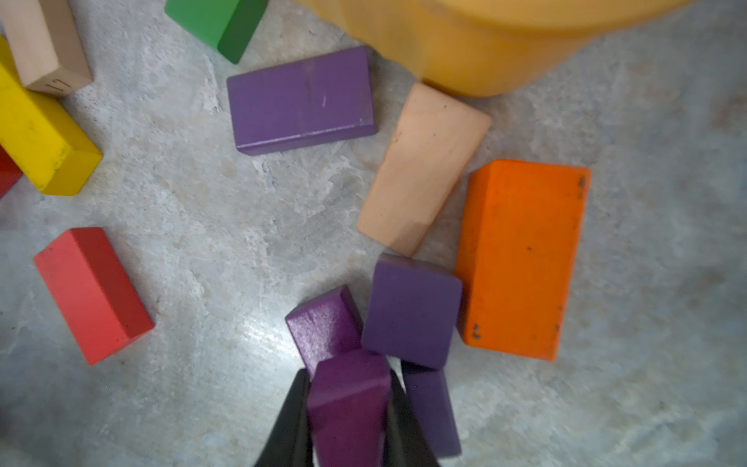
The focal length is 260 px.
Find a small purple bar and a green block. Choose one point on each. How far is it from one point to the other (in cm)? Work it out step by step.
Small purple bar: pixel (299, 104), depth: about 10.1 cm
Green block: pixel (221, 21), depth: about 10.1 cm
Difference in the image plane: about 4.2 cm
Depth difference = 10.1 - 10.1 = 0.0 cm
Total distance = sqrt(difference in the image plane^2 + depth difference^2) = sqrt(4.2^2 + 0.0^2) = 4.2 cm
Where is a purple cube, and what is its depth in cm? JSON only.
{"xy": [325, 323], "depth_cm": 10.1}
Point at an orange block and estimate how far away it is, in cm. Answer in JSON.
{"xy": [522, 218], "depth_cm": 8.1}
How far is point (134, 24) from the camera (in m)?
0.120
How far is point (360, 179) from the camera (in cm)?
11.0
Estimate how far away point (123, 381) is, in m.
0.134
